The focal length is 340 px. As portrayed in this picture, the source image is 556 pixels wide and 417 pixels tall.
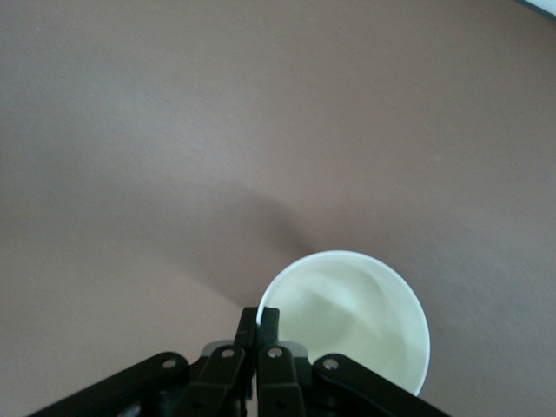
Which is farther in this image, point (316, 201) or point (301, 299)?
point (316, 201)

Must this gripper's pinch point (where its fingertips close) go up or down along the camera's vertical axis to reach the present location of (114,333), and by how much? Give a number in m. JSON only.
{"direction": "down", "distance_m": 0.028}

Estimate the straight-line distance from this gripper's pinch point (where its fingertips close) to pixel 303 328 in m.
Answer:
0.058

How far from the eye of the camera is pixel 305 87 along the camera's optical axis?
0.778 ft

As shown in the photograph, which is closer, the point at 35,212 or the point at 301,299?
the point at 301,299

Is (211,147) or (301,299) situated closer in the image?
(301,299)

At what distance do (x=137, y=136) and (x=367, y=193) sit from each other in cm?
17.0

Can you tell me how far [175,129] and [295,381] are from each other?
19.8cm

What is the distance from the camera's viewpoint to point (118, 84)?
0.243 m

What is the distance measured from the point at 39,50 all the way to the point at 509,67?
335mm

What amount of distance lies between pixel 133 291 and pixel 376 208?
0.188 m

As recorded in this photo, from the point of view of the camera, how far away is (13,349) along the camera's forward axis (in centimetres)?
25.5

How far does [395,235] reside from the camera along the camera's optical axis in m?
0.239

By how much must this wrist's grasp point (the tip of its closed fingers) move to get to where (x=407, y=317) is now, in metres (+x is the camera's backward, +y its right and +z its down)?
(-0.002, 0.074, -0.010)

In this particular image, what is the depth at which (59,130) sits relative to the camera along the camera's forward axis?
0.246 metres

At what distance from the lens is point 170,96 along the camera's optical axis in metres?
0.241

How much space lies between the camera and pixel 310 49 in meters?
0.236

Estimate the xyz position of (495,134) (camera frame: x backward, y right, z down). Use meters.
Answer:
(-0.233, 0.150, -0.055)

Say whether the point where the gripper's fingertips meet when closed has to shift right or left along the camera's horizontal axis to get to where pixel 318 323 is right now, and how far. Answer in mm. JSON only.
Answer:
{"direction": "right", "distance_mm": 34}

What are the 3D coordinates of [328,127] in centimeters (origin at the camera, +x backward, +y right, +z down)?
(-23.8, 3.4, -6.0)

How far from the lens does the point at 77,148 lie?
246 mm

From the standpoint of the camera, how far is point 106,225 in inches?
9.74

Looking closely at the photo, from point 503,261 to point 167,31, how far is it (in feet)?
0.951

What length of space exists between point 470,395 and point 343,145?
0.664 ft

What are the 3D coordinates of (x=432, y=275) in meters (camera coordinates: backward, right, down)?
(-0.239, 0.108, 0.045)
